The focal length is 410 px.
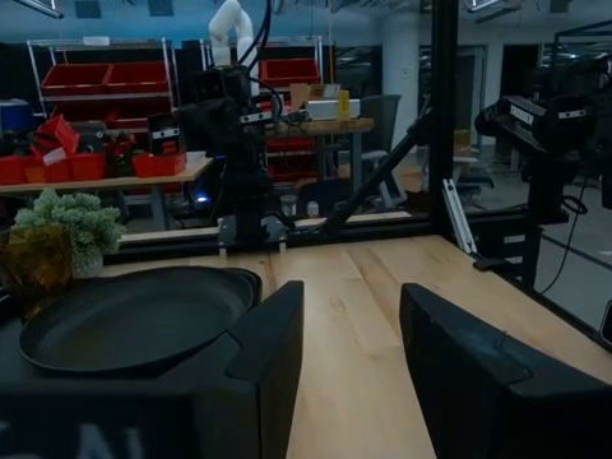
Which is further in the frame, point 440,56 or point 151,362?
point 440,56

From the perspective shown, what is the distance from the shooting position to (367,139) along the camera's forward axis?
2.482m

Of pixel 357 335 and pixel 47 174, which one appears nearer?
pixel 357 335

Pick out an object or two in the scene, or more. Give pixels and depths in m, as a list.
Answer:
- plate (129,324): 0.503 m
- cup (32,267): 0.531 m

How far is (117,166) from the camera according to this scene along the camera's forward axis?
2.172m

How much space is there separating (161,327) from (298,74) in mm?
3489

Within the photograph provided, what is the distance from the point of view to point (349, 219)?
0.856 m

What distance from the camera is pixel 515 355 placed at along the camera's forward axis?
6.6 centimetres

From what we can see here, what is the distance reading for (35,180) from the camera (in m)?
2.116

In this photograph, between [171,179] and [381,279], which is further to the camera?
[171,179]

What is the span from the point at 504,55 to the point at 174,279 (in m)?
5.374

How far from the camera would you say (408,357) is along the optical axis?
0.099 m

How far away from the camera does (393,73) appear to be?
198.27 inches

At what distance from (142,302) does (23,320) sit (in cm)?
14.3

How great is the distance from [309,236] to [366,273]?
0.177 meters

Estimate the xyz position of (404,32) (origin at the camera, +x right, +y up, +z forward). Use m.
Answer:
(1.190, 2.364, 4.907)

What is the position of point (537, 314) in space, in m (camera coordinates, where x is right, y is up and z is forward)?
(0.278, -0.102, 0.482)

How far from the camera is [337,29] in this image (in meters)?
4.857
